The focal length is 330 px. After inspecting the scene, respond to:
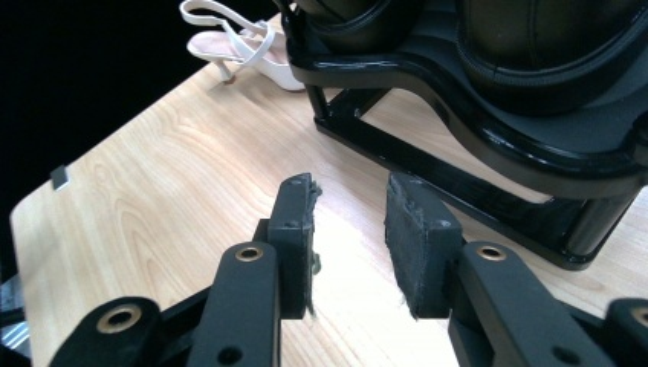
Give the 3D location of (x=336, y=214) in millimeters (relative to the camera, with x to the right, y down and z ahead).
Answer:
(12, 28, 295)

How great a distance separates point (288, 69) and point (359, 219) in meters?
0.209

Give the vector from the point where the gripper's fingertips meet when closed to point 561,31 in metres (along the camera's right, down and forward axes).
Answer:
(0.088, -0.068, 0.021)

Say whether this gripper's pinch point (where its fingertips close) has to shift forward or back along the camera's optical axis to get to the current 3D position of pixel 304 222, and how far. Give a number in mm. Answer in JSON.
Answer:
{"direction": "back", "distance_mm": 33}

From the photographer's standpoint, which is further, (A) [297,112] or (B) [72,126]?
(B) [72,126]

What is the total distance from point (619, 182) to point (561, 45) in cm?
6.5

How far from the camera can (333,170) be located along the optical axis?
0.326 m

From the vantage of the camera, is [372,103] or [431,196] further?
[372,103]

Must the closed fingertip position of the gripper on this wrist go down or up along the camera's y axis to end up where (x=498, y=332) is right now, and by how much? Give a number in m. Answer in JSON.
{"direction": "down", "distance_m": 0.017}

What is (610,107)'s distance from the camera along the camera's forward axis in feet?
0.507

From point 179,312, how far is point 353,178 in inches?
10.13

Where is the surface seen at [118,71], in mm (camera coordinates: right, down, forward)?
(-537, -294, 865)

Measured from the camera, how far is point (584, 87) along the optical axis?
0.490ft

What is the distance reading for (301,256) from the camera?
0.255ft

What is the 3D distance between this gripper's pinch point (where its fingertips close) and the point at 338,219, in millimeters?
181

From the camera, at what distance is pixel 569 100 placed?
0.155 metres

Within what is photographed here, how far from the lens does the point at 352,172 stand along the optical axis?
31.9 centimetres

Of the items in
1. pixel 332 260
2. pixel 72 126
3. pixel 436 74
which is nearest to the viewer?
pixel 436 74

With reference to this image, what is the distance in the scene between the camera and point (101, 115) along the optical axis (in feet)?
2.906

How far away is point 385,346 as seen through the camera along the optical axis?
22.2 centimetres

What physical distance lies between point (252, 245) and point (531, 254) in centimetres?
22.7

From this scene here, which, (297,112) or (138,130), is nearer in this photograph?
(297,112)

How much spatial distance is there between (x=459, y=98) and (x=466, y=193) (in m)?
0.100

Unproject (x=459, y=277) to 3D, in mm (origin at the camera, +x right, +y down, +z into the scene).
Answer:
(30, 21, 72)

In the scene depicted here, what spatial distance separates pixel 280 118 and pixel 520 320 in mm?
369

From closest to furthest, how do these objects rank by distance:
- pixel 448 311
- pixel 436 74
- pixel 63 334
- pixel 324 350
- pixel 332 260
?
pixel 448 311
pixel 436 74
pixel 324 350
pixel 332 260
pixel 63 334

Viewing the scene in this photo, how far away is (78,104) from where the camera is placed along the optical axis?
0.845 m
